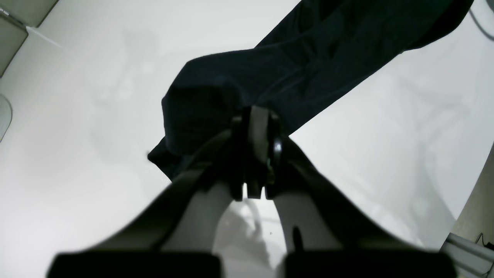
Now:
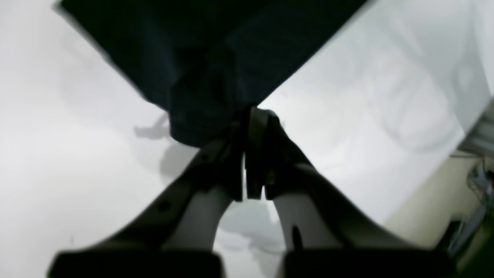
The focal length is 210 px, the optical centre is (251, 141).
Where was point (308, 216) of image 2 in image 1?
on the gripper
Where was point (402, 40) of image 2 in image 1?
[355, 196]
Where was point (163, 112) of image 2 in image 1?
hidden
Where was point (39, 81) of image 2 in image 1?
[74, 240]
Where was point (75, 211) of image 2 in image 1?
out of view
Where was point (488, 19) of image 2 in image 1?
[417, 176]
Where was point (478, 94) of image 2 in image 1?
[428, 229]
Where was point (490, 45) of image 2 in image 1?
[425, 193]
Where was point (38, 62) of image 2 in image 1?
[76, 226]
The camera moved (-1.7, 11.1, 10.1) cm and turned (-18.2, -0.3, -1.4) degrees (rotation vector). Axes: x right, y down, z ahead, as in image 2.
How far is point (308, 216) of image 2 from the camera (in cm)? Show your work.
Same point in image 1: it moves with the camera, so can't triangulate
Depth: about 6.7 cm
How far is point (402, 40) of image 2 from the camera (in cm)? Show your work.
Same point in image 1: (355, 196)
Lens distortion: small
Corrected for the turn = (355, 196) rotated by (18.2, 0.3, 1.4) degrees = (352, 131)
Disparity in y = 131 - 40 = 91 px
Pixels from centre = 131 - 141 = -10 px
Depth = (focal length * move down - pixels from centre * move ahead) / disparity = (210 * 11.1 - (-10) * 10.1) / 91 = (2331 - (-101)) / 91 = 2432 / 91 = 26.7 cm
